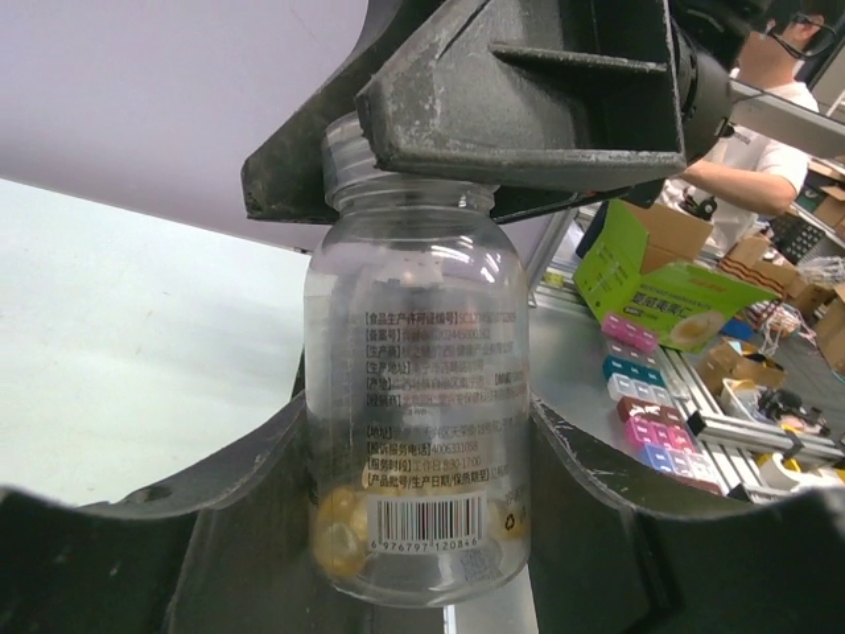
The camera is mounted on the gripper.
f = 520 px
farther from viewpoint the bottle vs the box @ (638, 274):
the box
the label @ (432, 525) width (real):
0.01 m
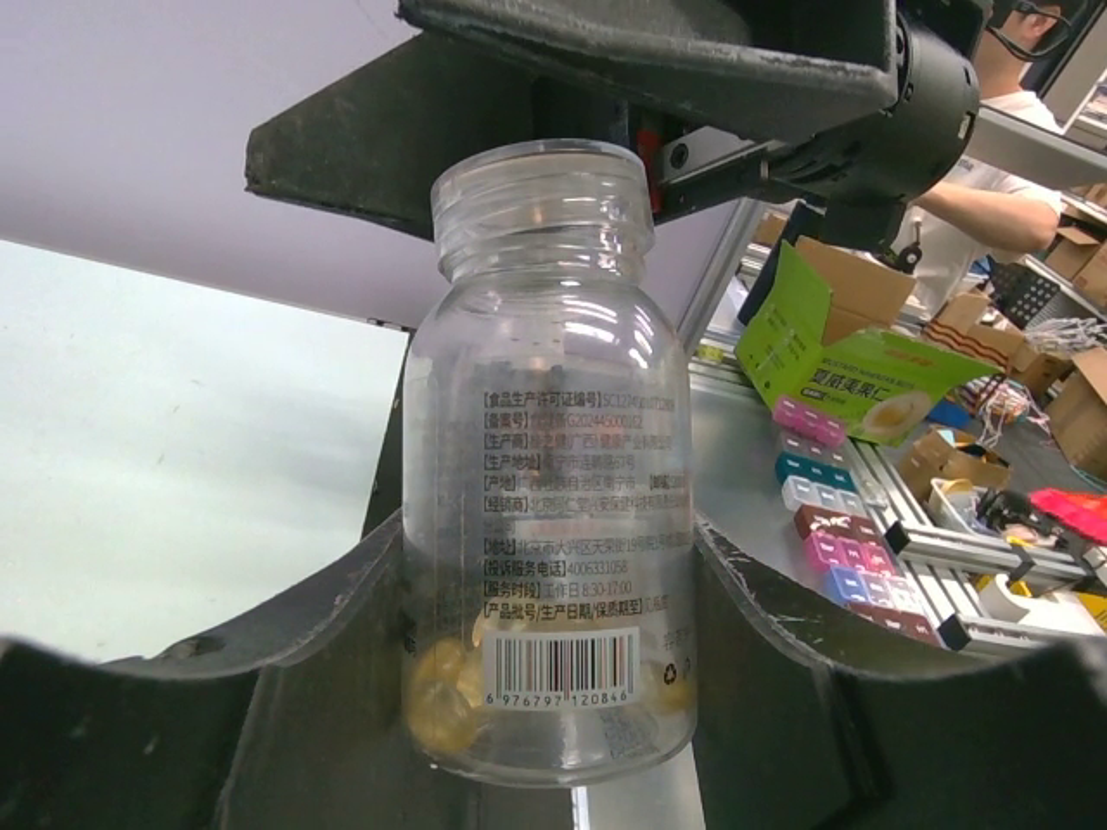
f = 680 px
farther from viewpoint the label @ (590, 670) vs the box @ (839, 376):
the box
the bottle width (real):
0.05 m
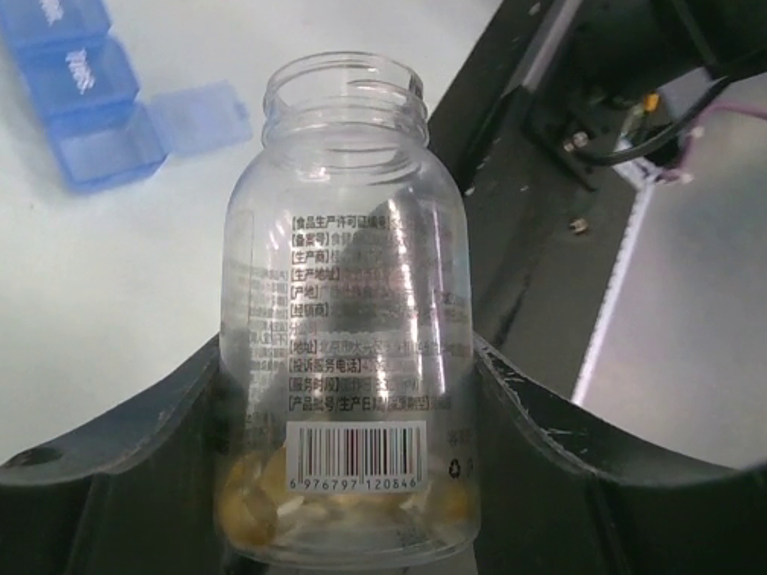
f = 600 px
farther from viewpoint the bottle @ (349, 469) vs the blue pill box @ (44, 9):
the blue pill box
